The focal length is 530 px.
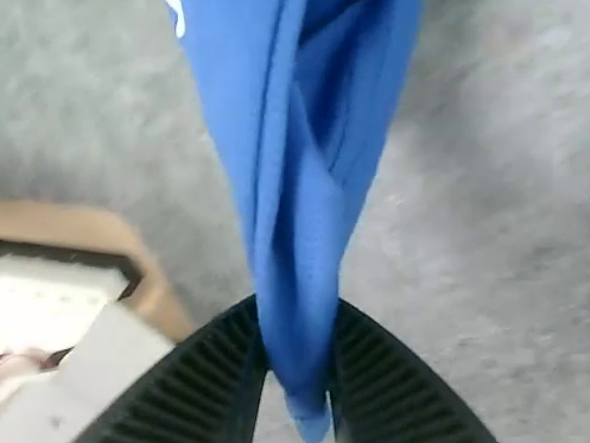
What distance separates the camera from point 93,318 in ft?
0.76

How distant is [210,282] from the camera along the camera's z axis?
232 millimetres

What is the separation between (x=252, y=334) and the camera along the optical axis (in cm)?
11.7

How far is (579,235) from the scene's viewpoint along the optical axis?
202 mm

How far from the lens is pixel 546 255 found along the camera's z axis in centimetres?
20.8

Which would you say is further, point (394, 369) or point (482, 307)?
point (482, 307)

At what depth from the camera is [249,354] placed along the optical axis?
111mm

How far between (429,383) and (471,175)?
118 mm

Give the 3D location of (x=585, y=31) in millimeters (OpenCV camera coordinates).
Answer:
(95, -62, 168)

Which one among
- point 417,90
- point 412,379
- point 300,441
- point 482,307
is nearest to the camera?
point 412,379

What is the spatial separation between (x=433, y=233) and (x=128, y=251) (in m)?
0.13

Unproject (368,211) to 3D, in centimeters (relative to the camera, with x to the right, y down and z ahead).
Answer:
(2.9, -0.4, 20.8)

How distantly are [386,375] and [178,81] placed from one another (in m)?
0.14

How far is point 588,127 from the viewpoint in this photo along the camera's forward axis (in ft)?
0.60

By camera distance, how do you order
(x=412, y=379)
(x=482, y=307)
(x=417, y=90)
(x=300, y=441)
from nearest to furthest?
1. (x=412, y=379)
2. (x=417, y=90)
3. (x=482, y=307)
4. (x=300, y=441)

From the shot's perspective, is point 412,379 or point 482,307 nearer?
point 412,379

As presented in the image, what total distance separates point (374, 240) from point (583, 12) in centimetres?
10.8

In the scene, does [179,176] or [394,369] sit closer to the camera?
[394,369]

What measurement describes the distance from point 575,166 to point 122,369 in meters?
0.19

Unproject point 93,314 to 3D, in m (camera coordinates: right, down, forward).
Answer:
(-0.083, 0.038, 0.229)

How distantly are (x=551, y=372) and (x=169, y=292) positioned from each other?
0.575ft

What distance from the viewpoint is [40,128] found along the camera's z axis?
0.686 ft

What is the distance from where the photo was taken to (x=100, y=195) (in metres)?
0.22
